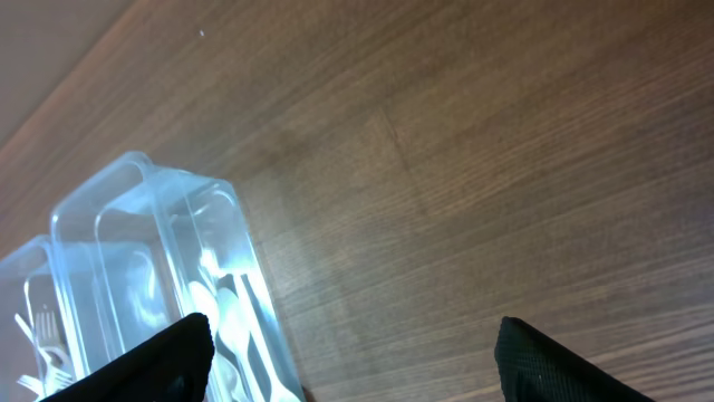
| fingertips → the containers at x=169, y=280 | 13.7 in |
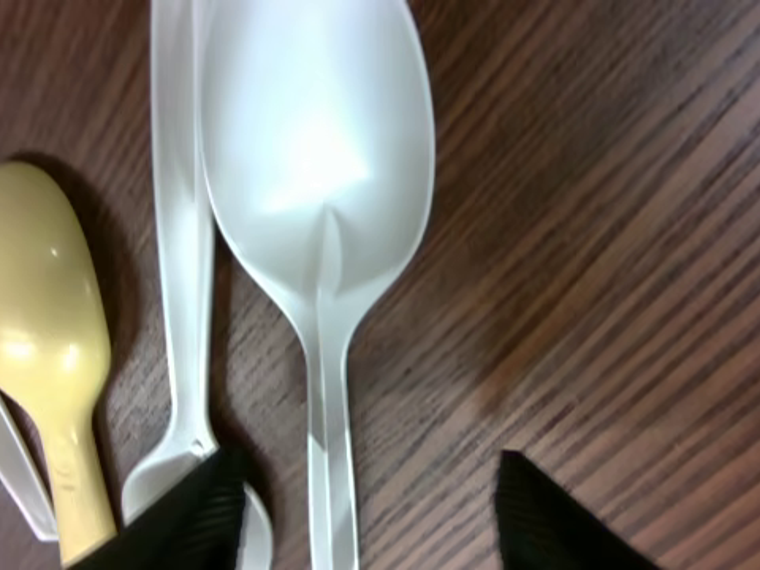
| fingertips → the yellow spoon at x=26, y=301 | 2.8 in |
